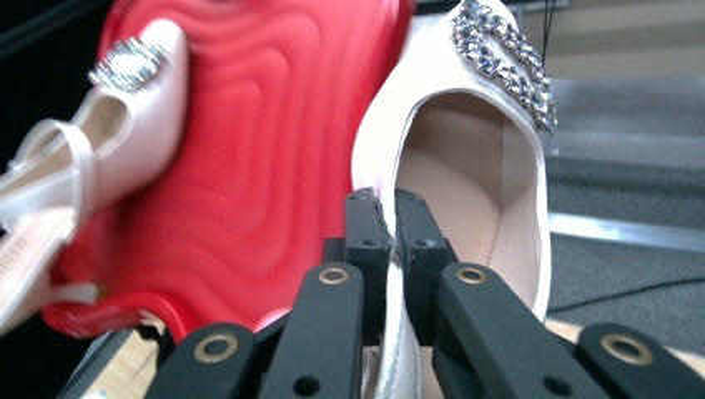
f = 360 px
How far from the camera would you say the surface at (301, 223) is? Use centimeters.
21.0 cm
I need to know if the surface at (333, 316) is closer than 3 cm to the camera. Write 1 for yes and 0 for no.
0
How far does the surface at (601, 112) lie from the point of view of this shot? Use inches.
62.9 in
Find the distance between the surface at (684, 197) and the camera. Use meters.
1.217 m
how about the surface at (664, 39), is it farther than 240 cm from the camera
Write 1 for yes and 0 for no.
0
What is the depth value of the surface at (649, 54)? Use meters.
1.129 m
